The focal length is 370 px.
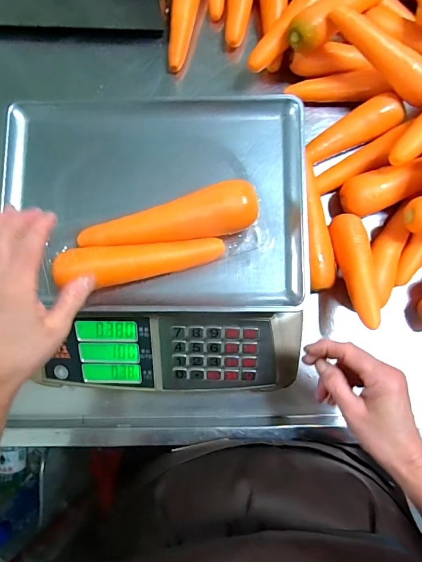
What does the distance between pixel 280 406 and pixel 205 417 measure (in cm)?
9.8

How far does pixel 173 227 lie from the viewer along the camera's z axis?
373 mm

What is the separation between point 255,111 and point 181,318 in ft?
0.859

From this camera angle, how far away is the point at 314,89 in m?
0.527

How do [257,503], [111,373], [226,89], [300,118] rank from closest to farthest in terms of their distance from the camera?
1. [257,503]
2. [300,118]
3. [111,373]
4. [226,89]

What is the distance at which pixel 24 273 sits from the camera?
0.293 meters

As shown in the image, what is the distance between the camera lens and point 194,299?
1.332 ft

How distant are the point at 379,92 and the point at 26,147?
464 mm

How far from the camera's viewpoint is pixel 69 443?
0.448 m

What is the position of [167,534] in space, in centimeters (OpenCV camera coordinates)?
(-3.6, 21.0, 30.5)

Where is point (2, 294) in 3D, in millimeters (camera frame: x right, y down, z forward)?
(-161, 11, 285)

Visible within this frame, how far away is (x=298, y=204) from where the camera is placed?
397 millimetres

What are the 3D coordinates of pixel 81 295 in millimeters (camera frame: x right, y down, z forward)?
(-114, 13, 325)

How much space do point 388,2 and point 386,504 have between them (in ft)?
2.141

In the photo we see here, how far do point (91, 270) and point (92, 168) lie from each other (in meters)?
0.143

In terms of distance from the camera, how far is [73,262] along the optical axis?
0.362m

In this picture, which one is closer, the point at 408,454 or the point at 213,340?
the point at 408,454

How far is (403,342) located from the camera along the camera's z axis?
72.9cm

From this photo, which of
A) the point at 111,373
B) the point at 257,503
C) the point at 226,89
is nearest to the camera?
the point at 257,503

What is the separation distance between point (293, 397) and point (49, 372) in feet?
1.015

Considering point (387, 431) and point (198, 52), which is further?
point (198, 52)

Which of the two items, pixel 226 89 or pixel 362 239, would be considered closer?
pixel 362 239

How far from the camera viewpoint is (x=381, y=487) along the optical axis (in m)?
0.369
